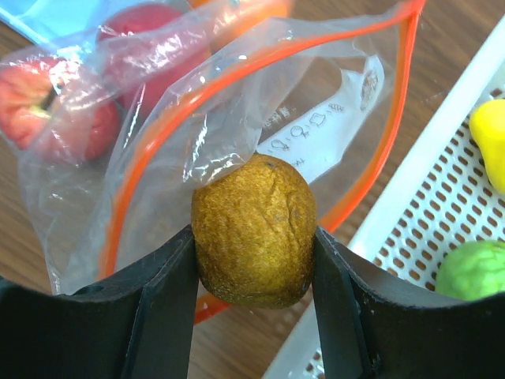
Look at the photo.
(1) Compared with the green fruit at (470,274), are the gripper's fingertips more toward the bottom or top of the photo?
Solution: top
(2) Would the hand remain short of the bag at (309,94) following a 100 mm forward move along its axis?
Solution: yes
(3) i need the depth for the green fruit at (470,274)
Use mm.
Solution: 219 mm
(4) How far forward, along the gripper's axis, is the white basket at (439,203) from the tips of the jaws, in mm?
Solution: 75 mm
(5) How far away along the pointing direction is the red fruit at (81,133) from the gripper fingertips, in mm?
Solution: 73 mm
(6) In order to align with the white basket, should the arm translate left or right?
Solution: right
